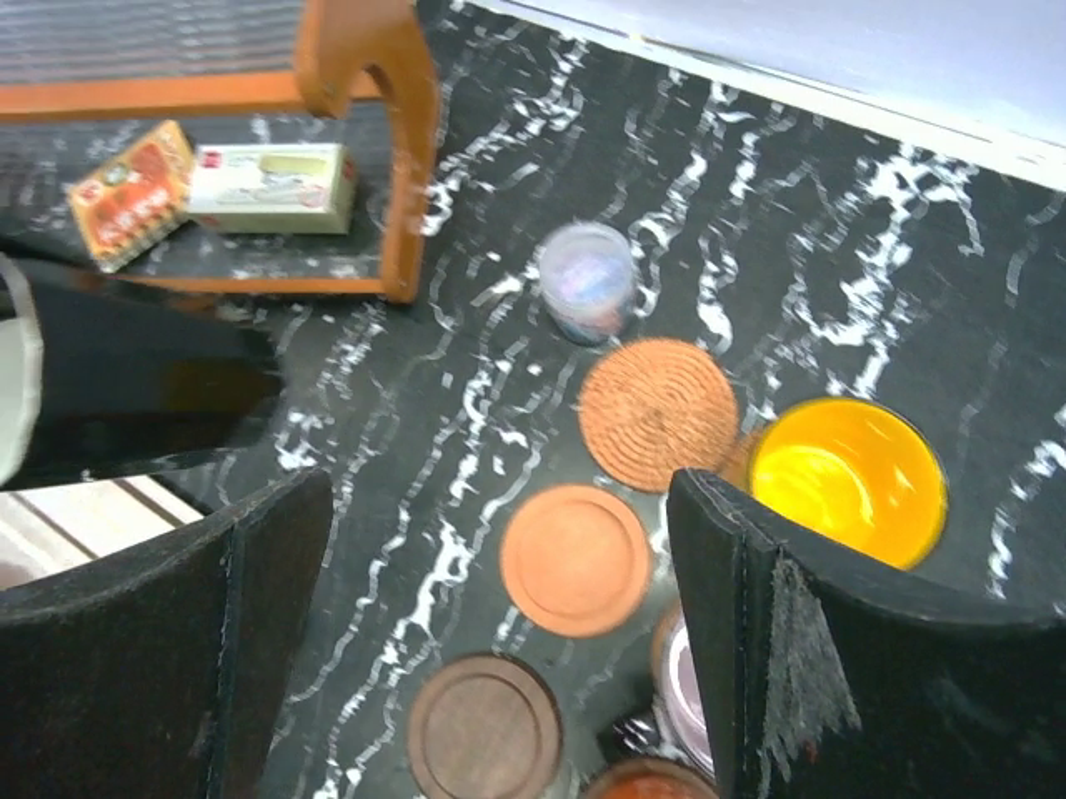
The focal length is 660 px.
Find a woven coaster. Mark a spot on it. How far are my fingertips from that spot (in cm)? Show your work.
Where the fingertips would meet: pixel (498, 479), depth ≈ 14.9 cm
Woven coaster: pixel (657, 406), depth ≈ 41.1 cm
Ahead = object depth - fingertip depth = 41.1 - 14.9 = 26.2 cm
Right of the fingertips ≈ 8.5 cm
Down from the fingertips ≈ -1.6 cm
Distance = √(ahead² + right² + down²) = √(26.2² + 8.5² + (-1.6)²) = 27.6 cm
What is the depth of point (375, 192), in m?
0.492
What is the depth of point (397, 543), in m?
0.416
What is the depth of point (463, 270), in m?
0.464
